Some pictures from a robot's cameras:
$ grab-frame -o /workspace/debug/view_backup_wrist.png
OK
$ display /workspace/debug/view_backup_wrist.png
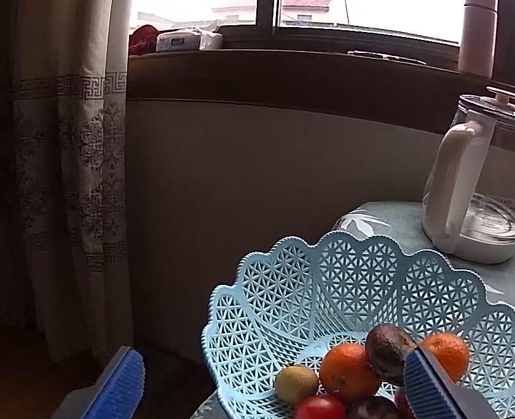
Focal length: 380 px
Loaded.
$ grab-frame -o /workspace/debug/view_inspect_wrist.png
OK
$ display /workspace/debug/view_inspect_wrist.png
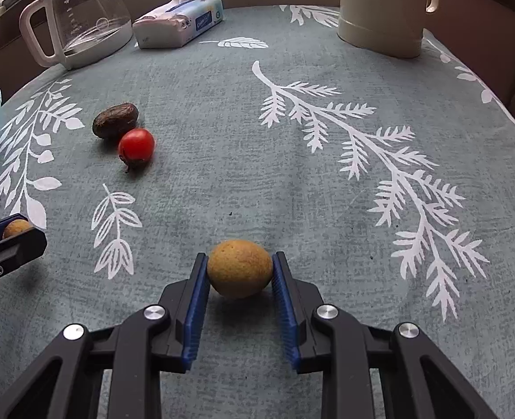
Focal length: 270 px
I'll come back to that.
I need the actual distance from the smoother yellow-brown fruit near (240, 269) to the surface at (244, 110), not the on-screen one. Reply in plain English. It's about 0.147 m.
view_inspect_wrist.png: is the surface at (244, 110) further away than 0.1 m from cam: yep
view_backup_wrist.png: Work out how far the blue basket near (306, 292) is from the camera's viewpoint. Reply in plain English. Estimated at 0.282 m.
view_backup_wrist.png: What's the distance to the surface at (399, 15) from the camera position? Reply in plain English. 0.710 m.
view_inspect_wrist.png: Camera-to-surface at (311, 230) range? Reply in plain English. Roughly 0.143 m.
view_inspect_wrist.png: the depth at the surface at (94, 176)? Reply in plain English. Roughly 0.184 m from the viewpoint.
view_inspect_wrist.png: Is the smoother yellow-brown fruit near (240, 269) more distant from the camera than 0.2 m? nope
